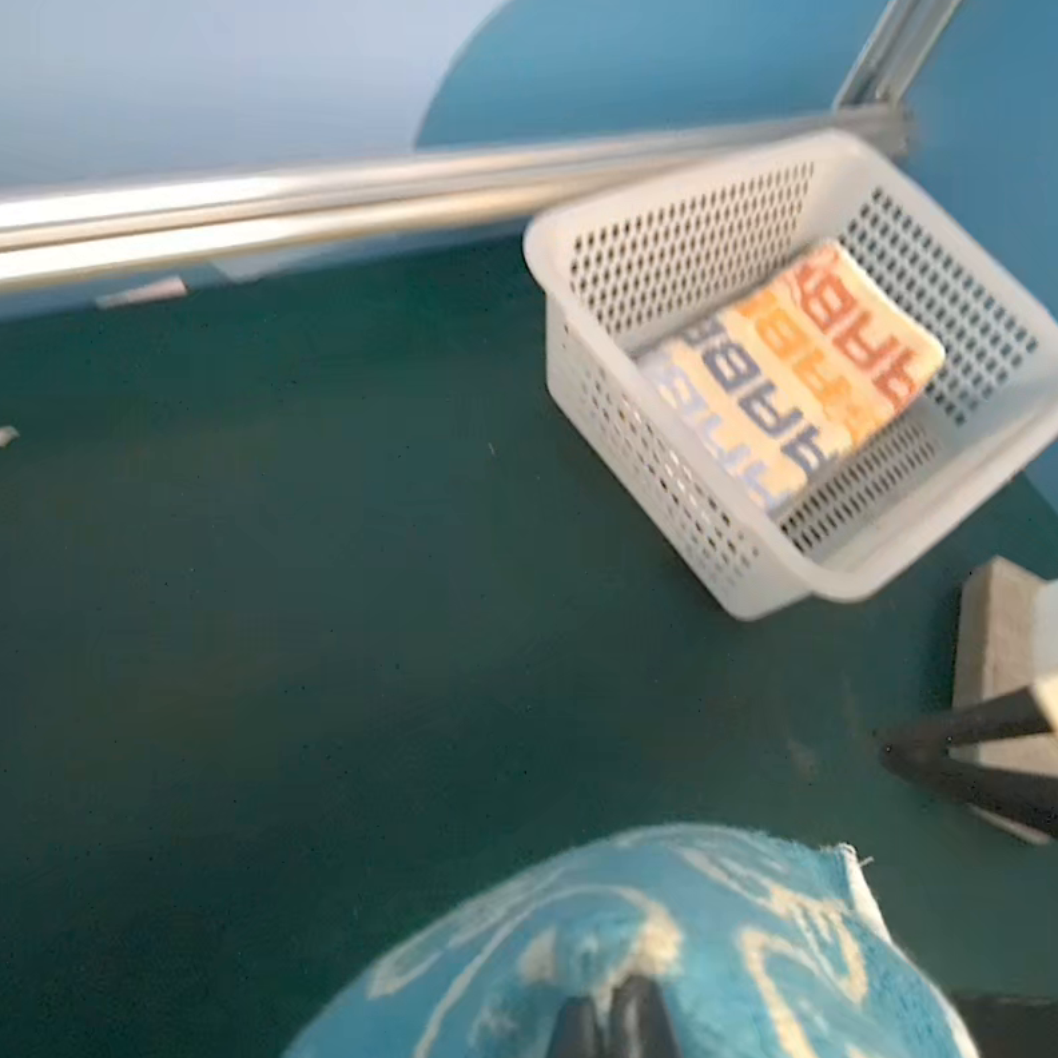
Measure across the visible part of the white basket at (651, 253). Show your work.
Physical size ≈ 25.8 cm
Opposite edges: (658, 178), (947, 532)
Size in the image = √((947 − 658)² + (532 − 178)²) = 457 px
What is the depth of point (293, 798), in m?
0.388
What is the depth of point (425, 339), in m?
0.548
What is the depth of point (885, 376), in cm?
64.8
